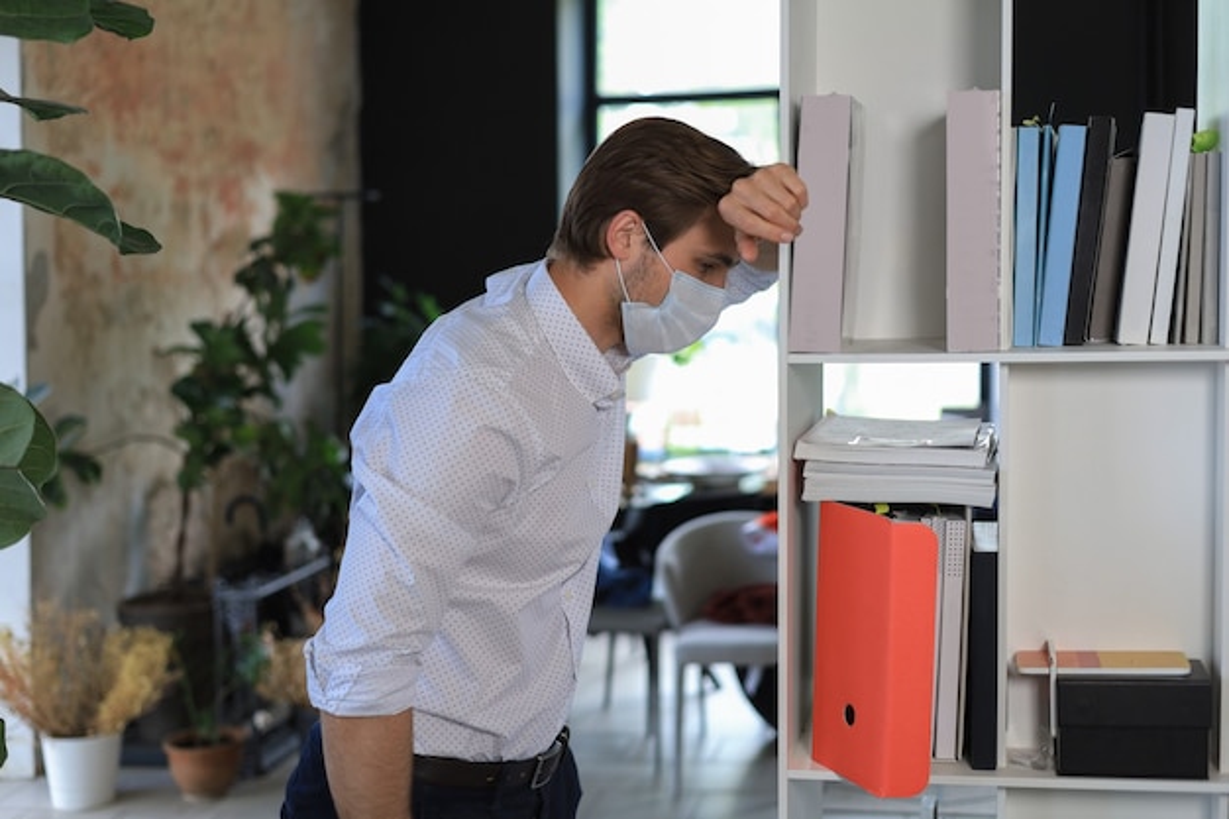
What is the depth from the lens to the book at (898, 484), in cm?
229.1
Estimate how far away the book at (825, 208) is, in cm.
223.2
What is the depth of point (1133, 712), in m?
2.309
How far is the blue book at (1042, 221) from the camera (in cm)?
227.3
